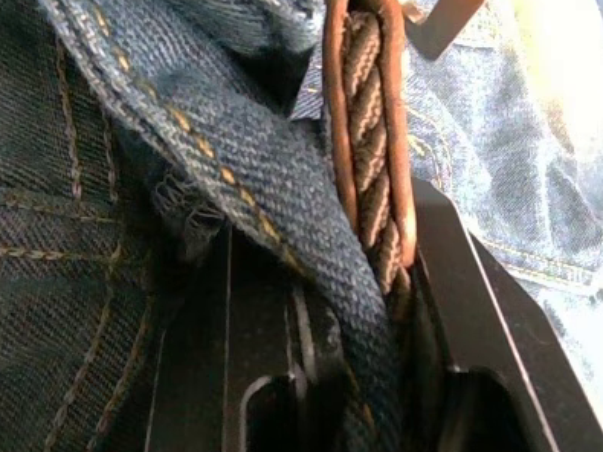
Work out how far the spot at pixel (106, 229) is from the camera's viewpoint. Answer in millimeters. No need to be exact. 93 millimetres
Tell me: the spot at pixel (254, 37) or the spot at pixel (515, 174), which is nearer the camera? the spot at pixel (254, 37)
depth from camera for the spot at pixel (452, 293)
Answer in millimeters. No need to be exact. 63 millimetres
